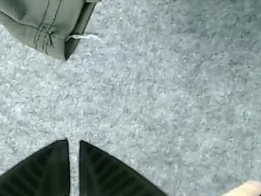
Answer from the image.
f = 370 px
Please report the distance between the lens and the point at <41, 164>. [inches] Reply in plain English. Somewhere near 4.6 inches.
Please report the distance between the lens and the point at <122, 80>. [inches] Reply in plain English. Somewhere near 9.1 inches.
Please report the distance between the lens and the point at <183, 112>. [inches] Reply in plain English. Somewhere near 9.3 inches.
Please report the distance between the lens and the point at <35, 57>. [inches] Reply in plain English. Somewhere near 9.0 inches.
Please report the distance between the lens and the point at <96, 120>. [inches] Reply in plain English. Somewhere near 9.4 inches.
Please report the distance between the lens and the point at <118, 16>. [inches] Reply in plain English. Somewhere near 8.6 inches.
